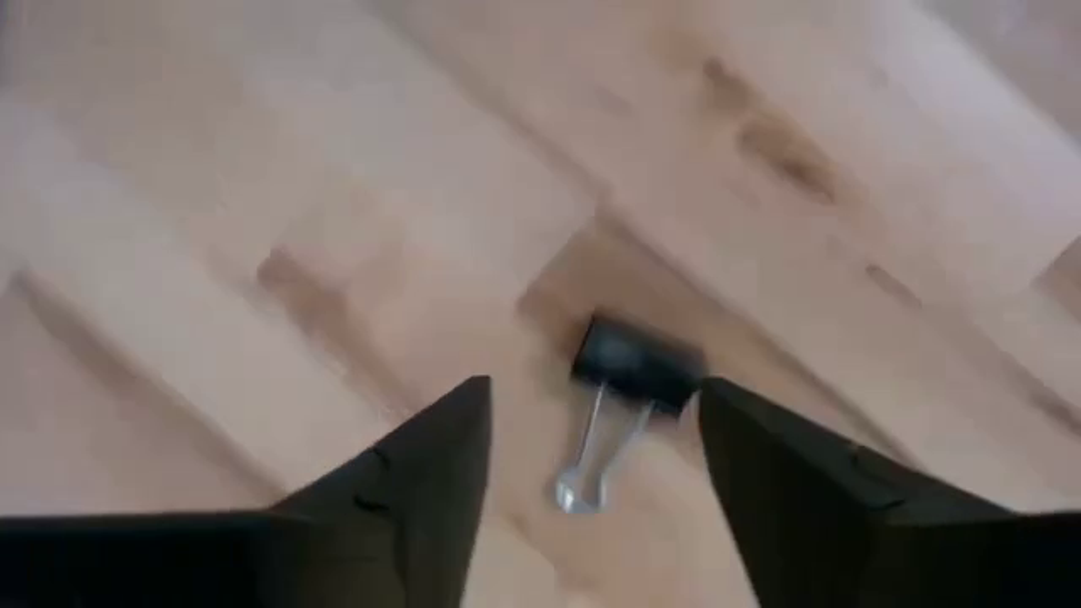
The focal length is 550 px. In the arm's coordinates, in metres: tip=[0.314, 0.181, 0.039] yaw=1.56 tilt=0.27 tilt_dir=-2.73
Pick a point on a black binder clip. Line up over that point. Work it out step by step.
Black binder clip: pixel (634, 367)
Where the gripper would land: (605, 355)
Offset right in the picture ≈ 0.008 m
Offset up in the picture ≈ -0.004 m
Picture right, in the arm's axes = (cos(yaw), sin(yaw)) = (cos(1.56), sin(1.56)) = (0.011, 1.000)
Picture up, in the arm's axes = (-sin(yaw), cos(yaw)) = (-1.000, 0.011)
Move = offset right · picture right + offset up · picture up = 0.008 · (0.011, 1.000) + (-0.004) · (-1.000, 0.011) = (0.004, 0.008) m
Goal = tip + move = (0.314, 0.181) + (0.004, 0.008) = (0.318, 0.189) m
Distance to move = √(0.004² + 0.008²) = 0.009 m
Lined up already (within 0.02 m)? 0.009 < 0.02, so yes
